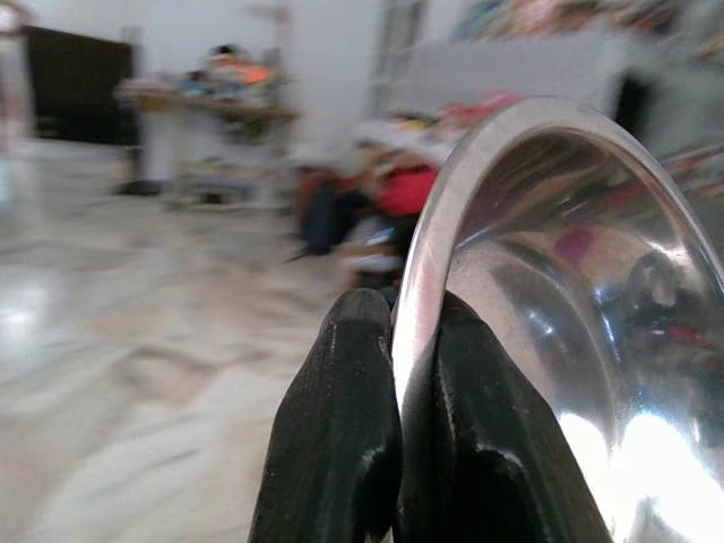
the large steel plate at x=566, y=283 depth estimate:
6.5 in
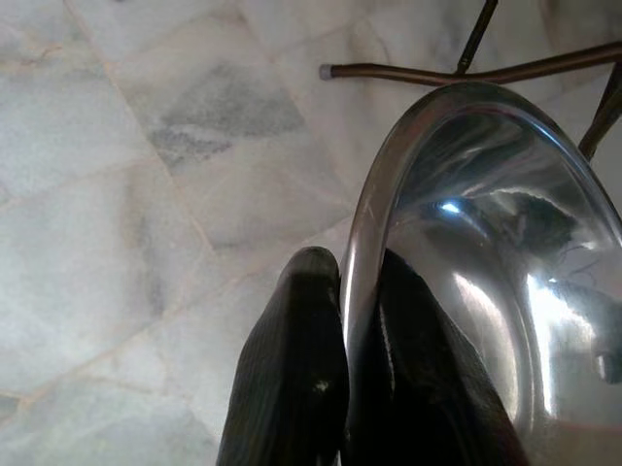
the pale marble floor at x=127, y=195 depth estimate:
25.5 in
